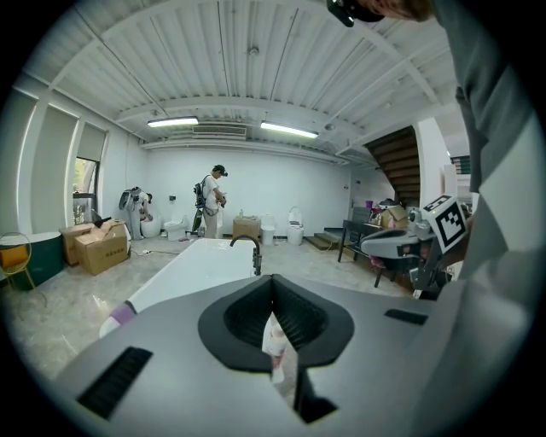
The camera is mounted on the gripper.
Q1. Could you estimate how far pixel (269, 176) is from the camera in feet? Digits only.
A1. 10.7

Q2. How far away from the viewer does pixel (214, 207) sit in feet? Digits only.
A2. 6.6

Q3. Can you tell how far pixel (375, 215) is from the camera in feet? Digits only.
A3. 6.8

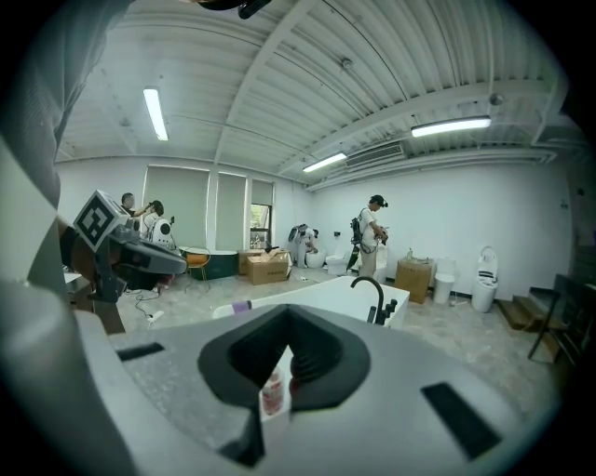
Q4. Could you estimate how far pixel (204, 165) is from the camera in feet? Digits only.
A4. 9.1

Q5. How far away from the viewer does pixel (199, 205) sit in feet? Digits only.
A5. 9.6

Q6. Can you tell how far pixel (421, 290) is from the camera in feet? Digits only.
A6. 5.4

